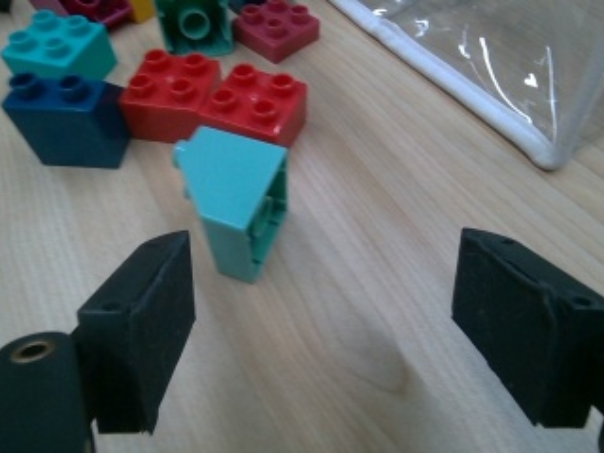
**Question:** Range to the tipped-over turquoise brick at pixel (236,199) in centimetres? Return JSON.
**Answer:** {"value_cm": 11.2}

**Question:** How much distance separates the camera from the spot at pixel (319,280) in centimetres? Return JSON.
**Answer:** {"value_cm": 13.3}

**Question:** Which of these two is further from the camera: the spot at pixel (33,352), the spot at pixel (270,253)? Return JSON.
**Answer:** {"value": "spot at pixel (270,253)"}

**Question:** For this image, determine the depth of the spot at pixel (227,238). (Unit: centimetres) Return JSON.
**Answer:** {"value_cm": 11.3}

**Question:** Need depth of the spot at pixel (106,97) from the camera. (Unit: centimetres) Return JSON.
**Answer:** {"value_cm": 14.3}

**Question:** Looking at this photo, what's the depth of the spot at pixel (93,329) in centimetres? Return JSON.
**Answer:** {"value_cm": 6.1}

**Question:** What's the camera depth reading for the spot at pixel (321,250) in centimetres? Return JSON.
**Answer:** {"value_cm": 13.9}

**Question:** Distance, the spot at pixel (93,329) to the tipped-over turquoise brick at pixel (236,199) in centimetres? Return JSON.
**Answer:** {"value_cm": 5.8}

